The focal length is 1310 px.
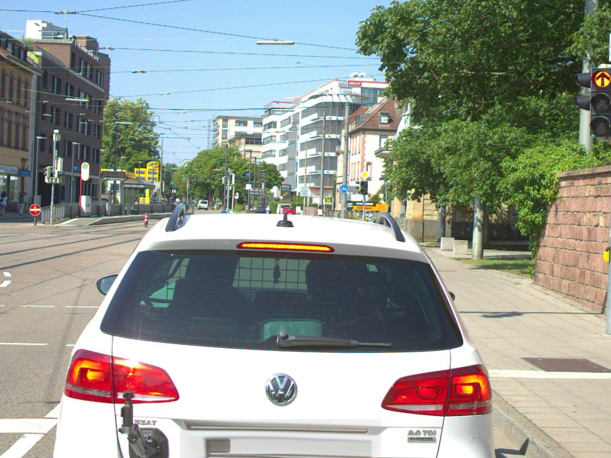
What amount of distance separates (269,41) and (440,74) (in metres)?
30.8

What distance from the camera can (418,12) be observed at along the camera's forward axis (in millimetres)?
26900

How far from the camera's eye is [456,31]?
26033 mm

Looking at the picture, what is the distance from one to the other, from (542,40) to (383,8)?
355cm

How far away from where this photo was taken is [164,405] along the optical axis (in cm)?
478

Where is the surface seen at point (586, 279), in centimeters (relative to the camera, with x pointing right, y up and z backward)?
(444, -80, -2066)

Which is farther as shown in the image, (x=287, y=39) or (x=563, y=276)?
(x=287, y=39)

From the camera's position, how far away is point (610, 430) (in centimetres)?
853

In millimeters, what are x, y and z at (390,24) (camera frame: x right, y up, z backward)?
(1865, 4461, -28765)

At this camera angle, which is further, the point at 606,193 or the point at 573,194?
the point at 573,194

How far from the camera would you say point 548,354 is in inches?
527

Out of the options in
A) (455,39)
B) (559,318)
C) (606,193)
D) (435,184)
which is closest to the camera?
(559,318)

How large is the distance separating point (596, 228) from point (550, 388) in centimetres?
991

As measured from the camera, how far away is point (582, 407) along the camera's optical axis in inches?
377

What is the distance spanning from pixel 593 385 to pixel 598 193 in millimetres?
9571

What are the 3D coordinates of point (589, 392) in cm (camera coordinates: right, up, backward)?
(228, -130, -1048)

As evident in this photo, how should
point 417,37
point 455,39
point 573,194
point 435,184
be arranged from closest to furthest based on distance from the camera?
point 573,194, point 455,39, point 417,37, point 435,184

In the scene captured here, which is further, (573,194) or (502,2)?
(502,2)

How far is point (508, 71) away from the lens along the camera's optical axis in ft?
99.7

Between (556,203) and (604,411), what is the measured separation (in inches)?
553

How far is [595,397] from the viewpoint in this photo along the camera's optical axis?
33.2 ft

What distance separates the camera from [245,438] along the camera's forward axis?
457 centimetres

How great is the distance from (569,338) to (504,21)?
1065cm
